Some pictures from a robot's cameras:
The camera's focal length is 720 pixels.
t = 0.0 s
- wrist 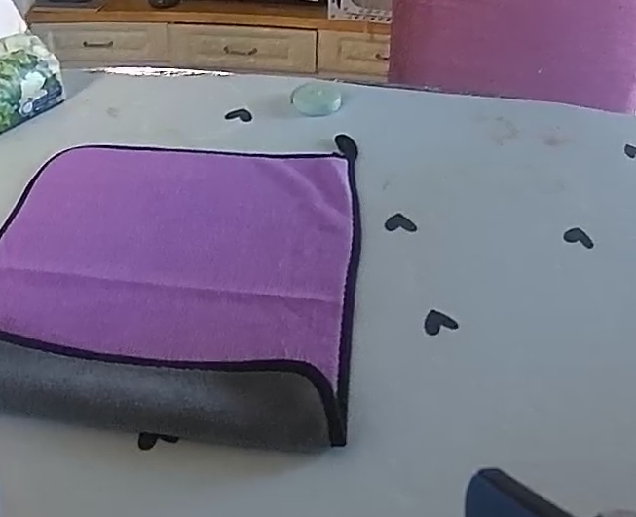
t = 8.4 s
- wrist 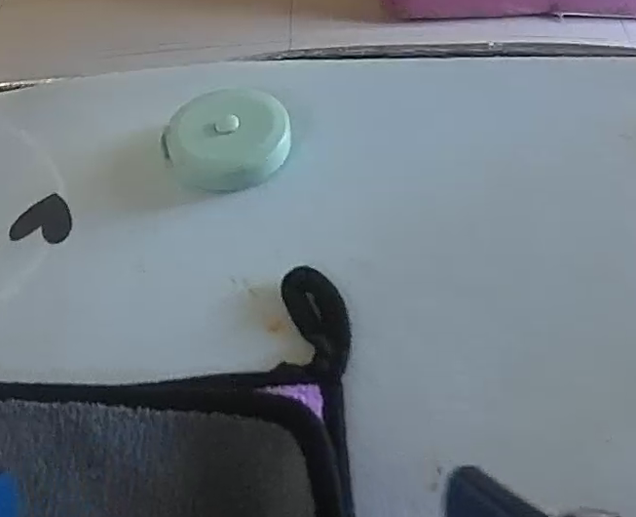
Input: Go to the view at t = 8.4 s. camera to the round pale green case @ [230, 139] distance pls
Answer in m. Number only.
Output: 0.28
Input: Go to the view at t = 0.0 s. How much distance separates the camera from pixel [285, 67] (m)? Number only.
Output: 2.31
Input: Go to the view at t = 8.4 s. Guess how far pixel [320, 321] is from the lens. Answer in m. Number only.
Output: 0.24
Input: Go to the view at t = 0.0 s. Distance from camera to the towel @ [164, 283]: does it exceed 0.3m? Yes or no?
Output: yes
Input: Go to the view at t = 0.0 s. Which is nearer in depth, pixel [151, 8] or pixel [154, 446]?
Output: pixel [154, 446]
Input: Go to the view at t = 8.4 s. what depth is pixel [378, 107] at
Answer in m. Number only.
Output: 0.31
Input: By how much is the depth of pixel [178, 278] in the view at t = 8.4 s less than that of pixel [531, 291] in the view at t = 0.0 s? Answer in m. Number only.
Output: 0.29
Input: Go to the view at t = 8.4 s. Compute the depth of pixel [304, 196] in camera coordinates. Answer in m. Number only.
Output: 0.28
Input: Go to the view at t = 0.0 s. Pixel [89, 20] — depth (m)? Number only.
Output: 2.25
